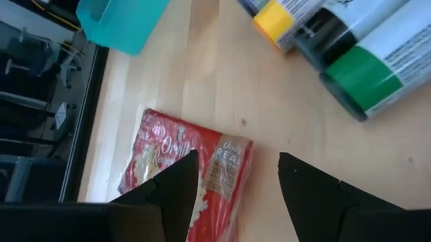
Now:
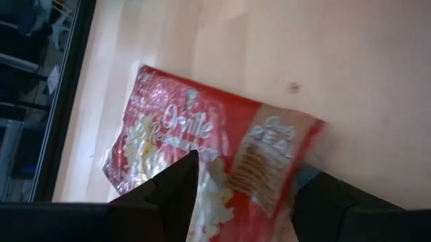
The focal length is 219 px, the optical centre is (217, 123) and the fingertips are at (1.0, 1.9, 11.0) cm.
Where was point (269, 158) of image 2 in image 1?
[227, 167]
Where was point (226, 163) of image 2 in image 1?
[203, 174]
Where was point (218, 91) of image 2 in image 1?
[197, 127]
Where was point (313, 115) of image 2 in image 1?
[248, 138]
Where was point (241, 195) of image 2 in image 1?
[211, 192]
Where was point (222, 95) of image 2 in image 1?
[200, 129]
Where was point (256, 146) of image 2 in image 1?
[219, 161]
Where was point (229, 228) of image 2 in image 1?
[205, 214]
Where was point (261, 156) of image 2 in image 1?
[222, 166]
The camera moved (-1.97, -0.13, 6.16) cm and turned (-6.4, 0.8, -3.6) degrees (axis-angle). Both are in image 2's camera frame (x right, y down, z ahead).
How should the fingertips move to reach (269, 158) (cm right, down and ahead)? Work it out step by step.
Same point in image 1: (227, 167)
Lens distortion: small
Without the rotation = (227, 167) rotated by (6.4, -0.8, 3.6) degrees = (222, 142)
Parallax in x = 222 - 269 = -47 px
Pixels from centre = 222 - 217 = 5 px
Depth = (focal length × move right - pixels from centre × move ahead) / parallax = (219 × (-1.97) - 5 × 6.16) / (-47) = (-431.43 - 30.8) / (-47) = -462.23 / (-47) = 9.8 cm
Right of the camera = (x - centre x) × depth / focal length = (269 - 217) × 9.8 / 219 = 2.3 cm
Down from the camera = (y - centre y) × depth / focal length = (158 - 123) × 9.8 / 219 = 1.6 cm
Offset = (right, down, depth) - fingertips = (2.3, 1.6, 9.8) - (1.0, 1.9, 11.0) = (1.3, -0.3, -1.2) cm
Would closing now pinch that exact spot? yes
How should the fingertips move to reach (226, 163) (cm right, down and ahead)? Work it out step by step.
Same point in image 1: (203, 174)
Lens distortion: small
Without the rotation = (203, 174) rotated by (6.4, -0.8, 3.6) degrees = (198, 148)
Parallax in x = 198 - 226 = -28 px
Pixels from centre = 198 - 217 = -19 px
Depth = (focal length × move right - pixels from centre × move ahead) / parallax = (219 × (-1.97) - (-19) × 6.16) / (-28) = (-431.43 - (-117.04)) / (-28) = -314.39 / (-28) = 11.2 cm
Right of the camera = (x - centre x) × depth / focal length = (226 - 217) × 11.2 / 219 = 0.5 cm
Down from the camera = (y - centre y) × depth / focal length = (163 - 123) × 11.2 / 219 = 2.0 cm
Offset = (right, down, depth) - fingertips = (0.5, 2.0, 11.2) - (1.0, 1.9, 11.0) = (-0.5, 0.1, 0.2) cm
Would closing now pinch that exact spot? yes
